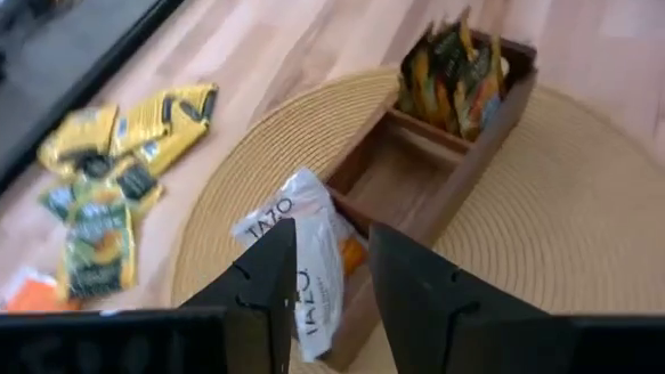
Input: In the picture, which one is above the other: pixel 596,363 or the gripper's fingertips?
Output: the gripper's fingertips
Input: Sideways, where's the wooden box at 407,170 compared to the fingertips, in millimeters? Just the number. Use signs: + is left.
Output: -70
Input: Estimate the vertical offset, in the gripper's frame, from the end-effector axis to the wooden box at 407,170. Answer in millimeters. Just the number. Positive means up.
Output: -41
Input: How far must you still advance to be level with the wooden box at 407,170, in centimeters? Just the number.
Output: 17.3
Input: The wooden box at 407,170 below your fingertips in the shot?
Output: no
